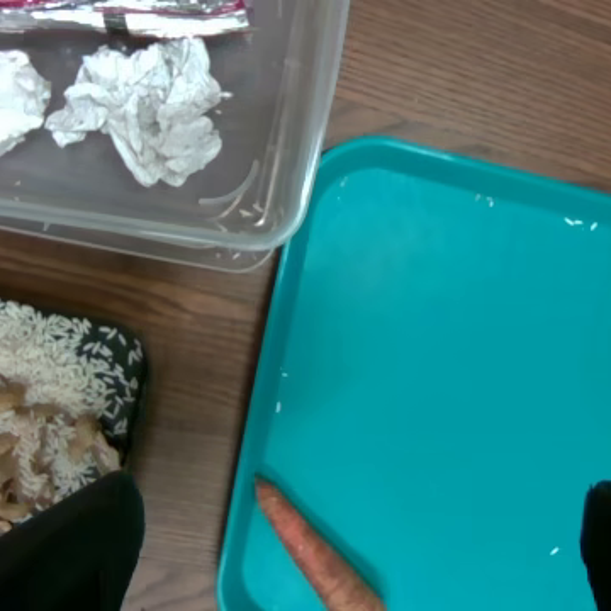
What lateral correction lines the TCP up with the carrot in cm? 1.8 to the left
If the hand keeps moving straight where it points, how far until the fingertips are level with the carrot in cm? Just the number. 13.7
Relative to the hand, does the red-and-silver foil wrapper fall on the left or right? left
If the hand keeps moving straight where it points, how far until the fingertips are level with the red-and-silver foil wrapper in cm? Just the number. 21.4
